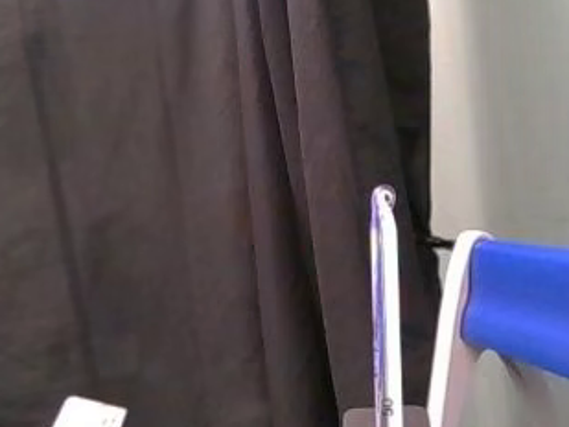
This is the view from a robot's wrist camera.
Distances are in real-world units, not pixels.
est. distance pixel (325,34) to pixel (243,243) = 37.6 cm
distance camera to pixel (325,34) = 88.0 cm
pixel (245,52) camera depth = 102.2 cm
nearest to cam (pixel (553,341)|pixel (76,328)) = pixel (553,341)
